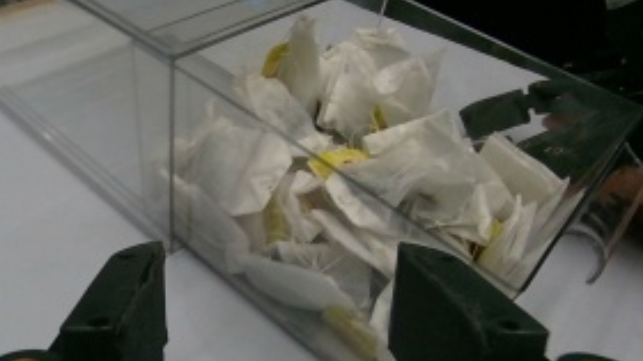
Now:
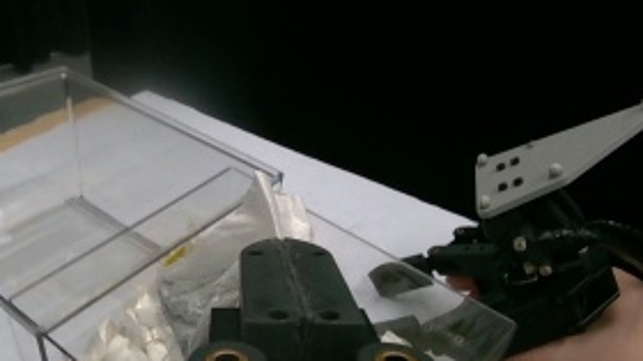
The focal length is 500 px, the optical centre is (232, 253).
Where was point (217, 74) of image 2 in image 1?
out of view
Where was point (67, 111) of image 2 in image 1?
out of view
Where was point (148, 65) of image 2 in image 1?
out of view
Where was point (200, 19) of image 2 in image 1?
out of view
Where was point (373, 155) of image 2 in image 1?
hidden
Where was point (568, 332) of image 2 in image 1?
out of view
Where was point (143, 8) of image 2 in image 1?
out of view
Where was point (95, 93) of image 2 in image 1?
out of view
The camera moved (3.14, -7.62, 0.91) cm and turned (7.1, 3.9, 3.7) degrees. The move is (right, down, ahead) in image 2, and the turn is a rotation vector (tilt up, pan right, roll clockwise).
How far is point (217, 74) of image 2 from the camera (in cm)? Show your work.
Same point in image 1: out of view, so can't triangulate
Depth by eye ≈ 102.9 cm
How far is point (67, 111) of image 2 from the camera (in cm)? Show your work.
Same point in image 1: out of view, so can't triangulate
Depth by eye ≈ 36.6 cm
